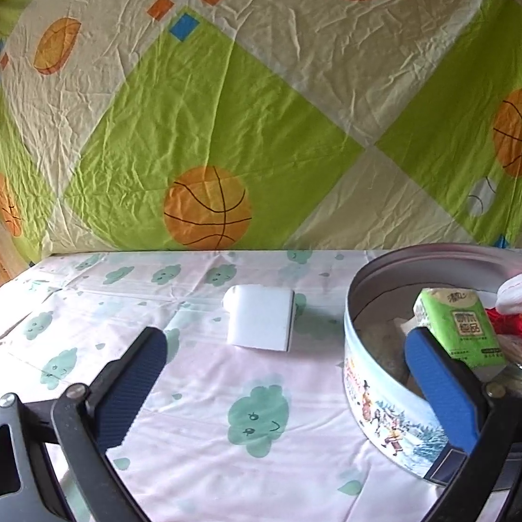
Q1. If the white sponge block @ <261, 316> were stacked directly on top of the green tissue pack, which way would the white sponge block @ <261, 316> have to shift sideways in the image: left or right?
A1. right

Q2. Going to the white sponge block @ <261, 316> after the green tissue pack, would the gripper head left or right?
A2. left

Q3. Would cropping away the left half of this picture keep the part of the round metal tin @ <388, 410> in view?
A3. yes

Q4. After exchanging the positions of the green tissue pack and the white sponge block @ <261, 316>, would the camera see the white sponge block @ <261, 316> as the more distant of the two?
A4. no

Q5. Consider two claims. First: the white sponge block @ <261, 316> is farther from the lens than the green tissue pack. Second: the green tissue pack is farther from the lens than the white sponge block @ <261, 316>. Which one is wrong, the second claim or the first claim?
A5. the second claim

